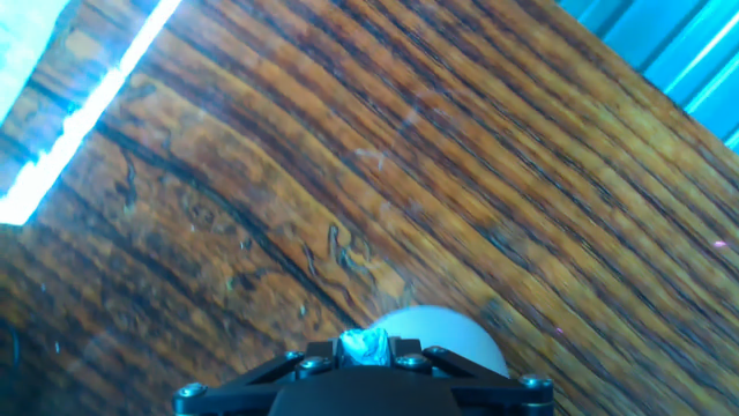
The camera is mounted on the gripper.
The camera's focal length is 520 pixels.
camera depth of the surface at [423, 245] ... 40.9 centimetres.
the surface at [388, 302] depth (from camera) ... 42.1 centimetres.
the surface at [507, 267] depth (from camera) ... 40.6 centimetres.
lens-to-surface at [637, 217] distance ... 38.8 centimetres.
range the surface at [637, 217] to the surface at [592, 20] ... 14.6 centimetres.
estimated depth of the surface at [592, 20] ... 36.6 centimetres.
